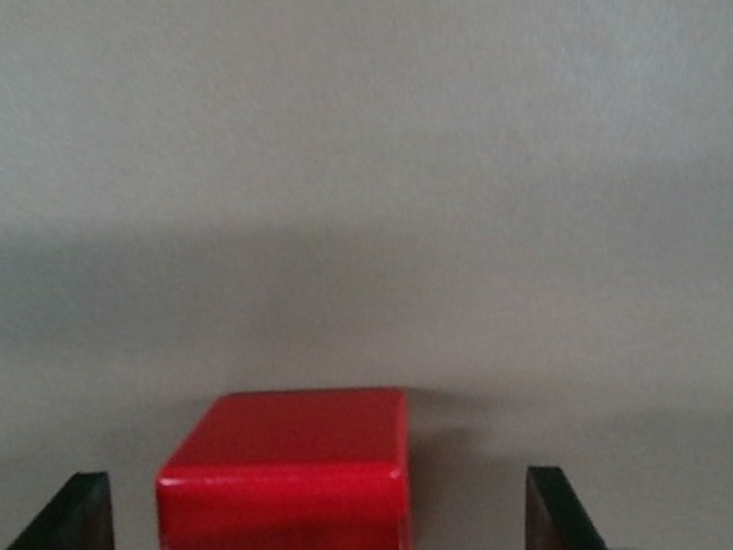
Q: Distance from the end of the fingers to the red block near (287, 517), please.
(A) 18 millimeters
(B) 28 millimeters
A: (B)
